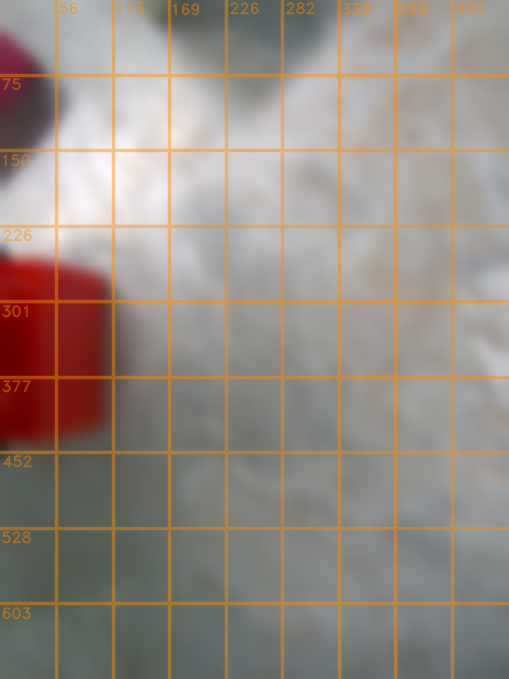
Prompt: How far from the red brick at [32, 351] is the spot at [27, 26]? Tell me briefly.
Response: Approximately 74 mm.

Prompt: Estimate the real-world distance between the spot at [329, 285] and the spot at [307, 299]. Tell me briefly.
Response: It comes to 4 mm.

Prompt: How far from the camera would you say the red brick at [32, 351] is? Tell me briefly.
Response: I'd say 74 mm.

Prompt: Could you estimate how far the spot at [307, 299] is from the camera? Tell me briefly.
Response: 83 mm, roughly.

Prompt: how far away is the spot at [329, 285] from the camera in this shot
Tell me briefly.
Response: Approximately 83 mm.

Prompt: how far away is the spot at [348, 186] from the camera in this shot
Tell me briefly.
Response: About 82 mm.

